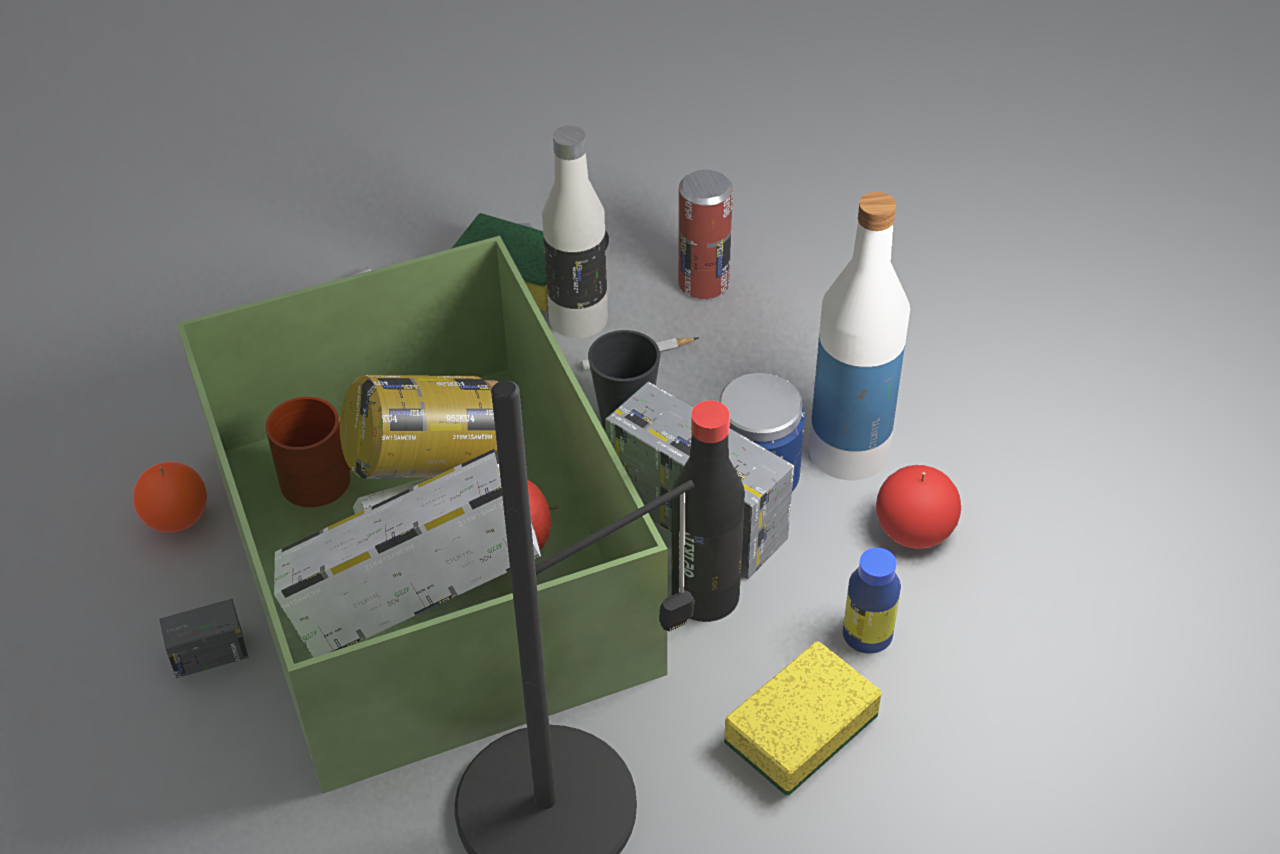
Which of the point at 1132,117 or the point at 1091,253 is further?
the point at 1132,117

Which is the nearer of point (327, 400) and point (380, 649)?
point (380, 649)

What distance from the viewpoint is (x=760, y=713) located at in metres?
1.39

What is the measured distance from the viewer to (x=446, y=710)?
1374 mm

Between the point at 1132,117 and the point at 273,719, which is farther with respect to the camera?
the point at 1132,117

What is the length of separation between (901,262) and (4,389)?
91.7 centimetres

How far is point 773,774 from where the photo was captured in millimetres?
1378

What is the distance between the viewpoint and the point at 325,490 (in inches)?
62.16

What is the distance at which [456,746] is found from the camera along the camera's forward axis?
4.643 feet

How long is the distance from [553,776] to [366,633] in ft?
0.61

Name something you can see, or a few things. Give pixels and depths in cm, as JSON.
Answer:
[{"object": "can", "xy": [704, 234], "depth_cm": 170.9}, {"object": "bottle", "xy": [860, 352], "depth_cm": 148.7}]

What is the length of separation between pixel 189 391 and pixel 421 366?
23.6 centimetres

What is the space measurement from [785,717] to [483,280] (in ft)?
1.66

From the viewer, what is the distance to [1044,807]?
1.37 m

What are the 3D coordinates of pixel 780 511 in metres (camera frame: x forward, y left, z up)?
(1.515, -0.123, -0.074)

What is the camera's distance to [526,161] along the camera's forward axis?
76.25 inches

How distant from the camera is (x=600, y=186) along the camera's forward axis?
1.91 m

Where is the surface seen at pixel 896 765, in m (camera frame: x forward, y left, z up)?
(1.400, -0.208, -0.274)
